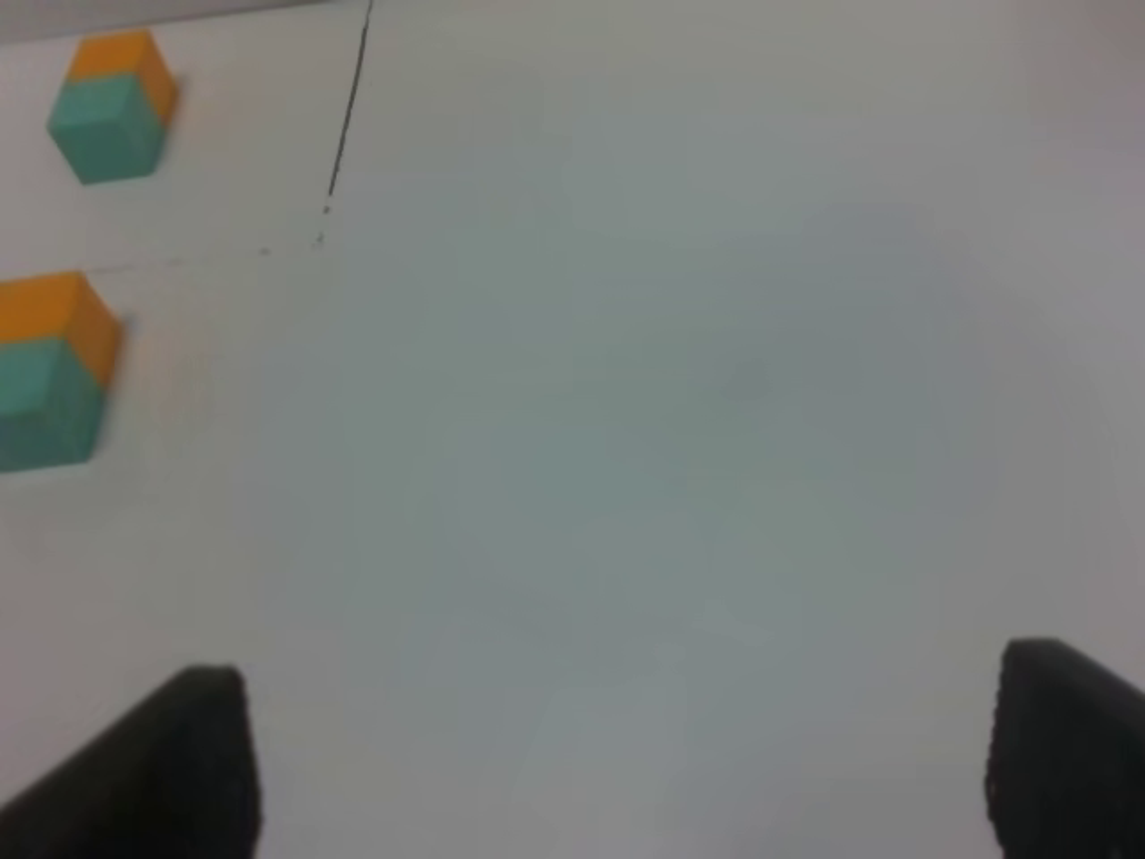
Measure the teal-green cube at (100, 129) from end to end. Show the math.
True span ≈ 5.7 cm
Edges: (52, 137), (160, 120)
Span in the image = √((160 − 52)² + (137 − 120)²) = 109 px
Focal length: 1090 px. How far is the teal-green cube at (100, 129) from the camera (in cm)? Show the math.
Depth = focal length × true span / span in the image = 1090 × 5.7 / 109 = 57.0 cm
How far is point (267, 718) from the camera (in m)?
0.385
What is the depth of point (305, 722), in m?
0.382
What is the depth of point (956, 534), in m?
0.397
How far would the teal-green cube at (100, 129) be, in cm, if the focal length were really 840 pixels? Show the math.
Depth = focal length × true span / span in the image = 840 × 5.7 / 109 = 43.9 cm
